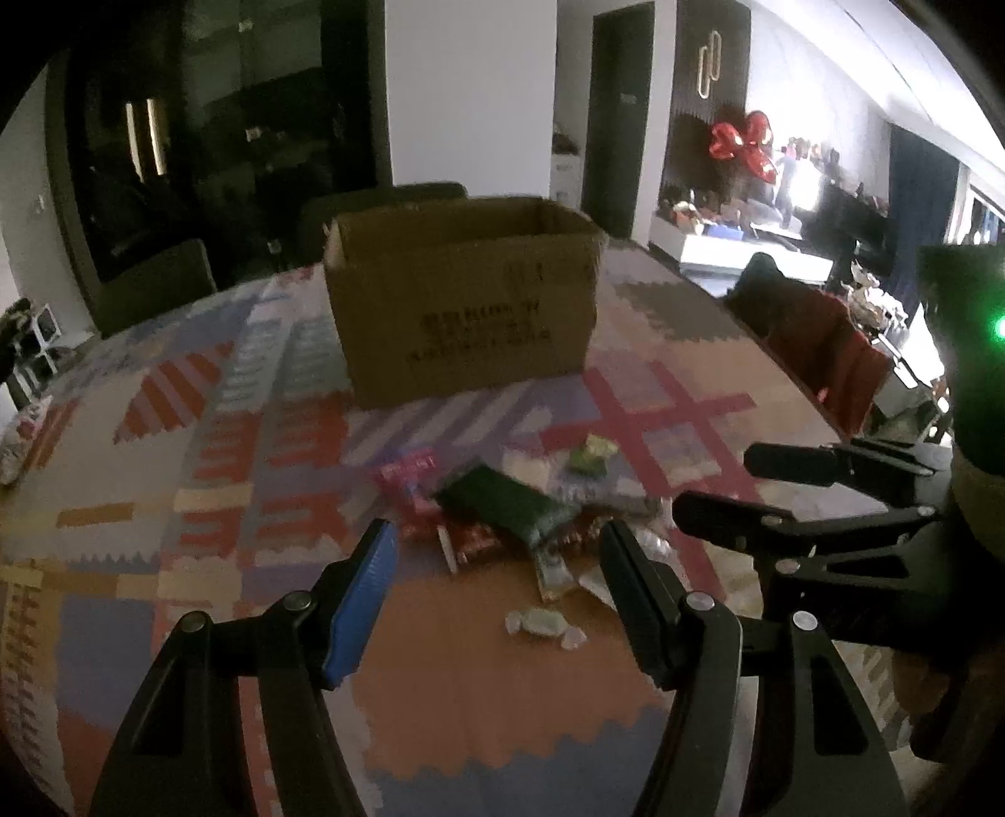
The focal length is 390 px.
Query: If only a small saucer is free to put one down on, which would fit on it less easily, the cardboard box at column 462, row 293 or the green packet at column 483, row 492?
Result: the cardboard box
Query: A case fits the cardboard box at column 462, row 293 snugly. Would there be room to spare if the green packet at column 483, row 492 were put in it instead?
Result: yes
